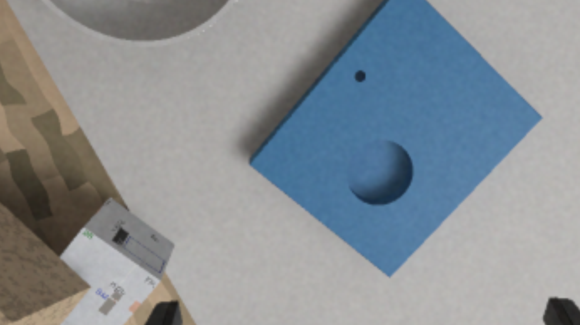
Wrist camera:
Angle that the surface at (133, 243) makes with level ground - 90°
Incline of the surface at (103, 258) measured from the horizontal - 0°
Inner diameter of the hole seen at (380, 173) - 0.030 metres
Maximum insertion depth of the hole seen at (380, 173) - 0.010 metres
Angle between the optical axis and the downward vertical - 13°
